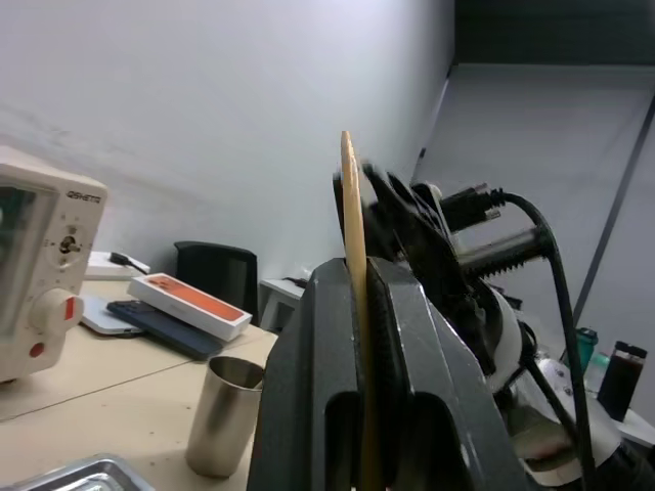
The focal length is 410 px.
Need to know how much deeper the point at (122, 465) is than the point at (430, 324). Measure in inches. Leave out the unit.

8.7

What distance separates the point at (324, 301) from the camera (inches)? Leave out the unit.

2.8

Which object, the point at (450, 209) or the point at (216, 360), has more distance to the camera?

point at (216, 360)

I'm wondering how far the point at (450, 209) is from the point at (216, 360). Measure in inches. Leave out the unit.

9.6

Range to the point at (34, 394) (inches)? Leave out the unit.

13.8

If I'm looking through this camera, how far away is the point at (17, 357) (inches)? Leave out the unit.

12.7

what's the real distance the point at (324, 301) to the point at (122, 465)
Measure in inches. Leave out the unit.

11.9

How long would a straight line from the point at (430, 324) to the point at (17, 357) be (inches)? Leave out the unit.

14.7

